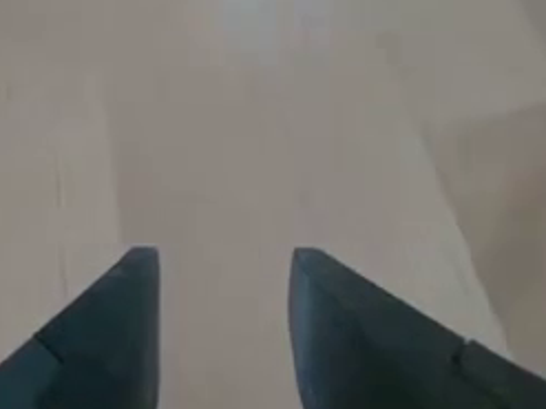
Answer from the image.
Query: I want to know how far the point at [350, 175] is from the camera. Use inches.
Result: Roughly 8.5 in.
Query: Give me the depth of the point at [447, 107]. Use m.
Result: Roughly 0.230 m.
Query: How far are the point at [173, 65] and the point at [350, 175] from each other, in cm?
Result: Roughly 7.3 cm.
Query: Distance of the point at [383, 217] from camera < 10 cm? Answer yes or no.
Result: No.
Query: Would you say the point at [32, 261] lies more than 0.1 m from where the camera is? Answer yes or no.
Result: Yes.
